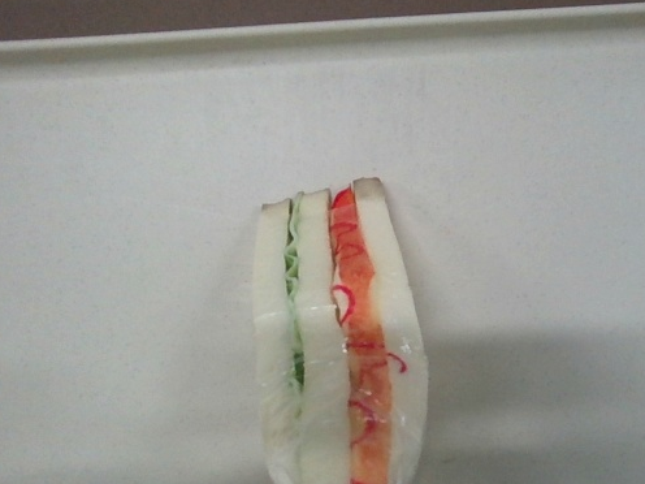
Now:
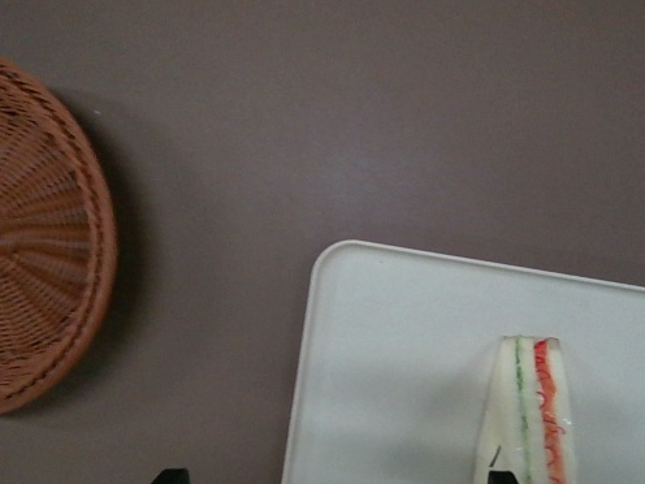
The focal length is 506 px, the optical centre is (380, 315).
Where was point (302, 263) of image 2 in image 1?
out of view
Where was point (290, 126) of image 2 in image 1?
out of view
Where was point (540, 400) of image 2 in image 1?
[340, 304]
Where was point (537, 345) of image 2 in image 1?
[336, 202]
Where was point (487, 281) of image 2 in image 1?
[196, 89]
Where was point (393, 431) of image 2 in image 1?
[98, 455]
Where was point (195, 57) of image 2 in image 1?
out of view
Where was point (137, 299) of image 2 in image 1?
out of view
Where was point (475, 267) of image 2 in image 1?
[162, 62]
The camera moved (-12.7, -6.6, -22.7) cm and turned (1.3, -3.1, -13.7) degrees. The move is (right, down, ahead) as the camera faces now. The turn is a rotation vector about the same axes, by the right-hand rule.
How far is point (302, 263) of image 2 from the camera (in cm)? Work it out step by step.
In image 1: out of view, so can't triangulate
Depth by eye ≈ 43.1 cm
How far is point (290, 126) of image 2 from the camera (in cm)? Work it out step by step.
In image 1: out of view, so can't triangulate
Depth by eye ≈ 42.1 cm
